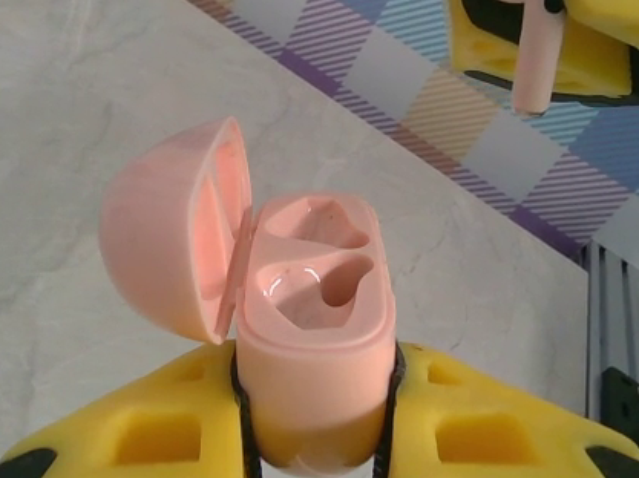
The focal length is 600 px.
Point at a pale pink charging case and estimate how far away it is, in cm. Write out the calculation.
Position in the image: (298, 271)
Edge pixels: (156, 147), (384, 409)
Size in pixels = √((384 - 156)² + (409 - 147)²) = 347 px
Actual size ≈ 4.4 cm
Distance from the camera = focal length · actual size / size in pixels = 600 · 4.4 / 347 = 7.6 cm
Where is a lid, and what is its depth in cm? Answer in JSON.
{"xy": [175, 218], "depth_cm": 7.0}
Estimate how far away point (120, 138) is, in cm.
47.4
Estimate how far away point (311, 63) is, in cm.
76.6
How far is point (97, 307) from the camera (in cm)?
35.3
